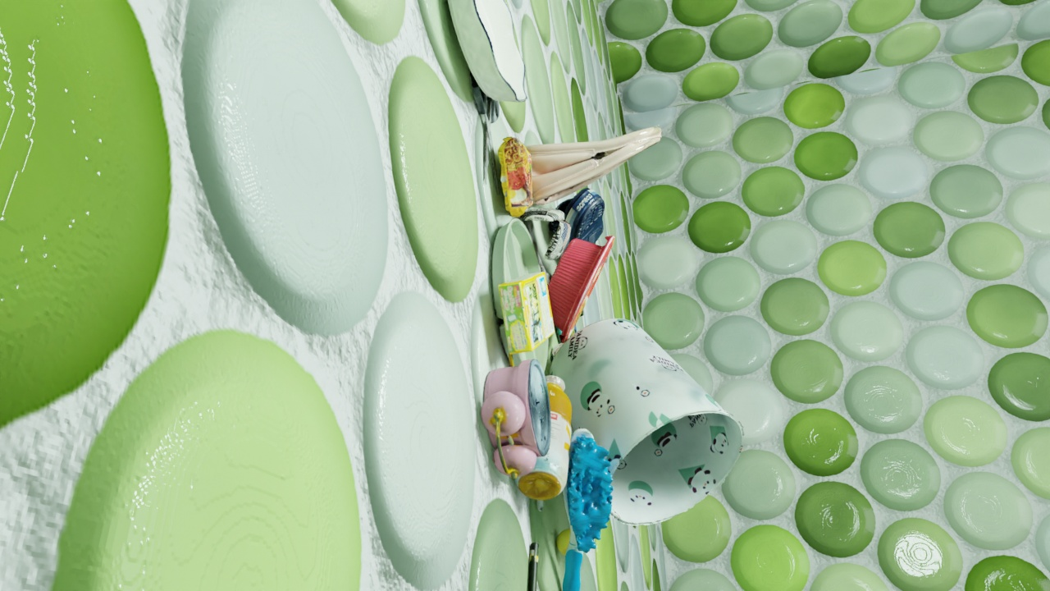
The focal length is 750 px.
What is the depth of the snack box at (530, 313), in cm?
97.1
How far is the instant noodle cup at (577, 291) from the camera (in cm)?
123.3
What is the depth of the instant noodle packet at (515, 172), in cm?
108.1
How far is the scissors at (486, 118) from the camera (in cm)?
104.2
